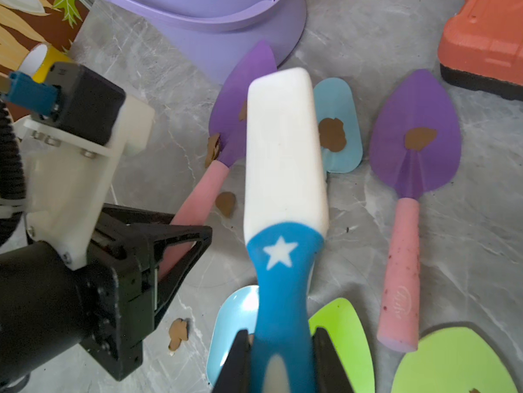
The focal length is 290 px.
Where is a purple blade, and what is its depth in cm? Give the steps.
Position in the image: (415, 172)
Endpoints: (385, 103), (451, 179)
Span in pixels = sqrt((451 - 385)**2 + (179 - 103)**2) = 101 px
Physical span ~ 8.2 cm
Distance = focal length * physical span / span in pixels = 290 * 8.2 / 101 = 23.5 cm
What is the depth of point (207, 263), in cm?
29.9
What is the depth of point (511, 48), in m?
0.205
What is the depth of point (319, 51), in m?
0.343
